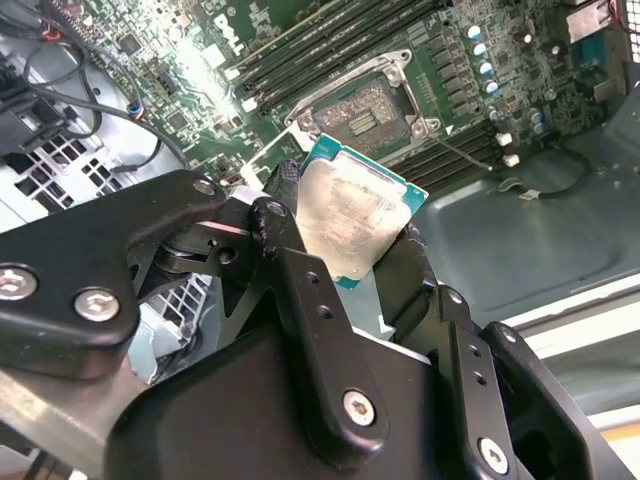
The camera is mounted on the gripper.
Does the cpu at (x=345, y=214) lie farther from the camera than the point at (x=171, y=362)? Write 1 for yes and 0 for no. 0
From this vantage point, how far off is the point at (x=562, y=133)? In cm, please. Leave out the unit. 30.3
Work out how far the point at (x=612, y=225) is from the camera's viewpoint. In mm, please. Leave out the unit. 231
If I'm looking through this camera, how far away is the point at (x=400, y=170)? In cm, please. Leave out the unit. 31.9
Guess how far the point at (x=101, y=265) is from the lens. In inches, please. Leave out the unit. 2.6
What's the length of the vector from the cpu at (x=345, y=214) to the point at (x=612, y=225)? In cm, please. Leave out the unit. 18.5
